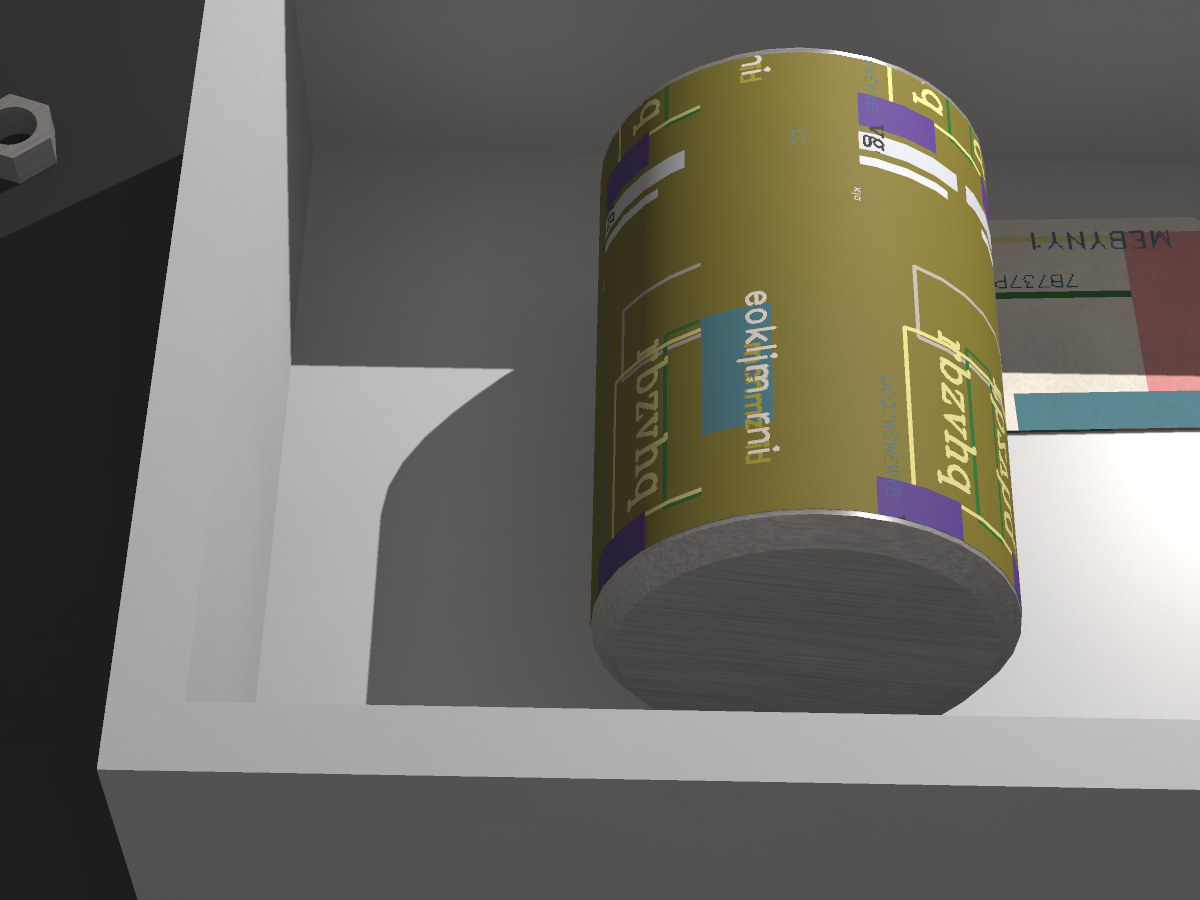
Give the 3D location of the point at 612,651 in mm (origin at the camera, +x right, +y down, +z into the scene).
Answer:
(2, 35, 461)

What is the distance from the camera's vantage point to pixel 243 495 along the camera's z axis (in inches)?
18.68

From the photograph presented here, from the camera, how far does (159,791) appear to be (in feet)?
1.352

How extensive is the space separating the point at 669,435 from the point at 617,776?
2.72 inches

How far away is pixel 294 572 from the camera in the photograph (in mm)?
512

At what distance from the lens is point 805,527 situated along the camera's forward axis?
43.2cm

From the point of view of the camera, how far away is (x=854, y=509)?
17.02 inches

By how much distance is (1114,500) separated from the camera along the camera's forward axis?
52.2 cm

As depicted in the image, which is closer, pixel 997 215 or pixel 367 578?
pixel 367 578

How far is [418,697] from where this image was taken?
49.6 cm

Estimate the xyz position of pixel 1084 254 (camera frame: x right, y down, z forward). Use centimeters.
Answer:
(10.1, -4.1, 55.7)

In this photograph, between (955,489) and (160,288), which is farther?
(160,288)

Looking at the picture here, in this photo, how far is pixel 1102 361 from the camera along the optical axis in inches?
21.29

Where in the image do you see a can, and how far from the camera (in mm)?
(800, 396), 445 mm

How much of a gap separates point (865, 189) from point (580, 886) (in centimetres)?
13.2

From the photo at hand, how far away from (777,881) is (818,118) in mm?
138

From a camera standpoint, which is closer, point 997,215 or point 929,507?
point 929,507

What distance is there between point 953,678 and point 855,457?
0.051 meters
